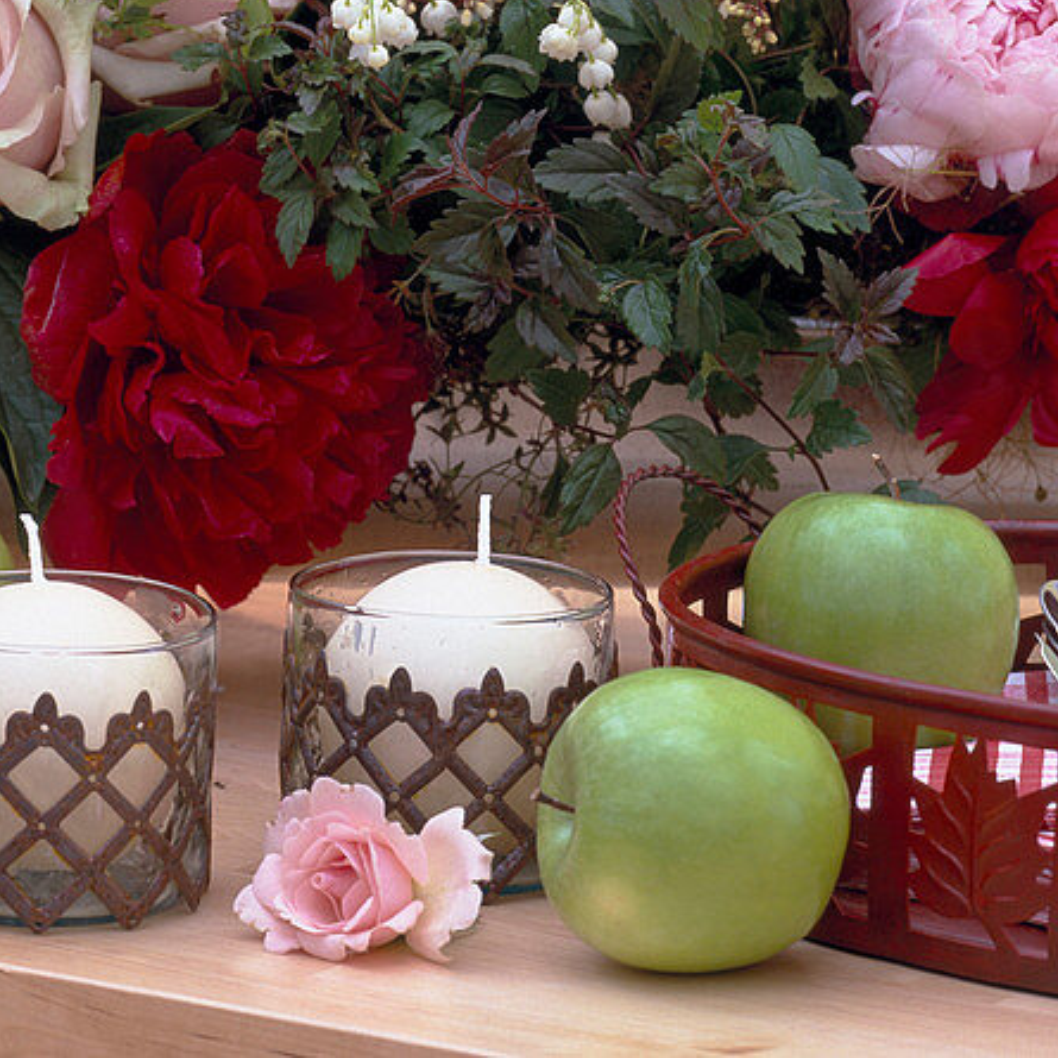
How wide does the hand have to open to take the green apple near column 690, row 821?
Answer:
7.8 centimeters
So how far away from us is the green apple near column 690, row 821 in this picture?
Answer:
102.9 centimeters
Compute the depth of the glass candle holder near column 46, row 750 in camera coordinates.
Answer:
105.9 centimeters
